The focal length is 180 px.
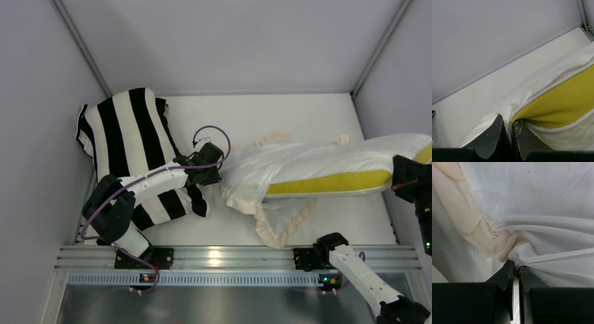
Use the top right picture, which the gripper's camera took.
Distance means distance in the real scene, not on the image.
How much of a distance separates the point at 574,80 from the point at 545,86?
1.03 inches

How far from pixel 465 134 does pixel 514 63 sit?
40.8cm

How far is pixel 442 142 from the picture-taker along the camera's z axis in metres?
0.829

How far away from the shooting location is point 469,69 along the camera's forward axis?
941mm

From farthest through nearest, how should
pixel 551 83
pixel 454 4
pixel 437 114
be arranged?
pixel 437 114 > pixel 454 4 > pixel 551 83

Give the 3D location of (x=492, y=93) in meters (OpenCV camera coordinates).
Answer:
(-0.099, 0.060, 0.861)

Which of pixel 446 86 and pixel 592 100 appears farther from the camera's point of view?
pixel 446 86

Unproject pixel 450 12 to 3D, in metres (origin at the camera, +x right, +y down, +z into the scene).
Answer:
(-0.244, -0.266, 0.716)

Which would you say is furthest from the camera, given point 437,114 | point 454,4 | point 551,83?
point 437,114

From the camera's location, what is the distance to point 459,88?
101.7 centimetres

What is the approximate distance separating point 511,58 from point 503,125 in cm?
83.3

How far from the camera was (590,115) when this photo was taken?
0.145 meters

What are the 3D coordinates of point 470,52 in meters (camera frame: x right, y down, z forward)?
(-0.204, -0.133, 0.866)

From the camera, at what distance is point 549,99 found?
12.9cm

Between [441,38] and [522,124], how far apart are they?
776 mm

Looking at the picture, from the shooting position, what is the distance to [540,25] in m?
0.818

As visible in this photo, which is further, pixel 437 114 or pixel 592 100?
pixel 437 114

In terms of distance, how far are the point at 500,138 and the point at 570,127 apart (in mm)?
72

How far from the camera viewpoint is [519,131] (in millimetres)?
99

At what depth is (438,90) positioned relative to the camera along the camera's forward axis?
3.331ft

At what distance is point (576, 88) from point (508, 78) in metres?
0.728

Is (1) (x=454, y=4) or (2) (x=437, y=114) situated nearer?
(1) (x=454, y=4)

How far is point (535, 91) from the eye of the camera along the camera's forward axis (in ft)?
0.427
